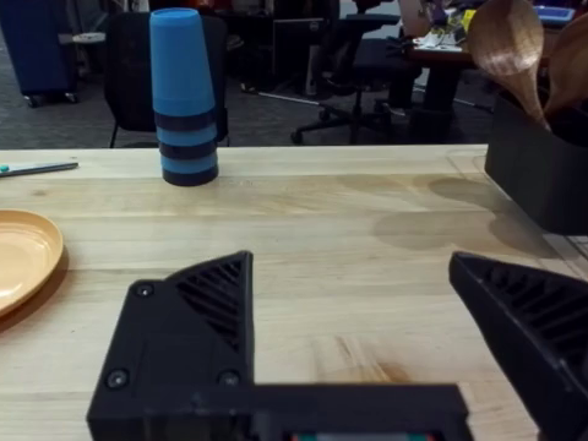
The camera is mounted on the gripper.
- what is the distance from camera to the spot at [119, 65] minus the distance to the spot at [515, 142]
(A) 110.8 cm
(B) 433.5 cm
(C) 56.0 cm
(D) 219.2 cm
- A
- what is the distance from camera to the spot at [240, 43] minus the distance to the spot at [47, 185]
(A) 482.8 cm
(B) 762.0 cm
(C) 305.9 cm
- C
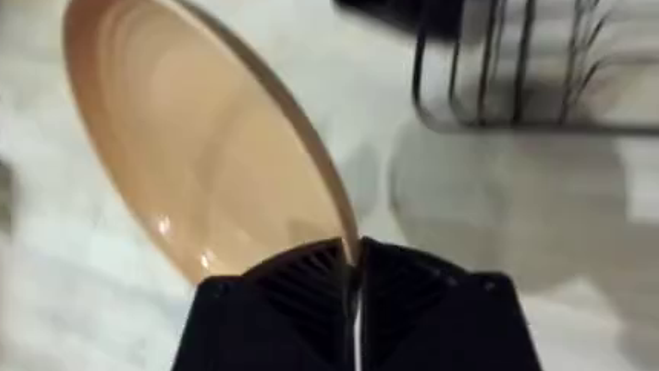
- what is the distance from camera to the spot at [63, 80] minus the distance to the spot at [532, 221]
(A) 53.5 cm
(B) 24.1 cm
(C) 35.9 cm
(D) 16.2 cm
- C
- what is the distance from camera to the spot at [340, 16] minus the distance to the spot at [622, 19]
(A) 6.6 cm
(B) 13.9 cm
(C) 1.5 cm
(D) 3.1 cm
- B
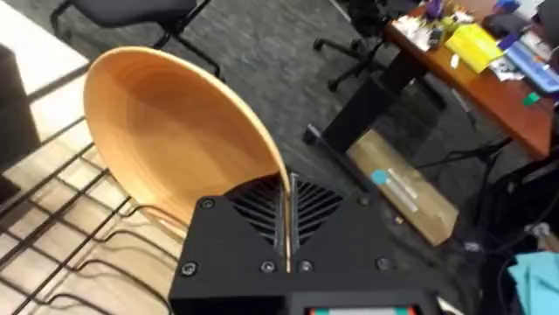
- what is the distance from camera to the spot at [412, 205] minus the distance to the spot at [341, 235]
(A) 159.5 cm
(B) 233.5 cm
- A
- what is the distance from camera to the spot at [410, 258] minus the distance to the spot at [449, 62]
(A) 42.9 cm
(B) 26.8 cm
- A
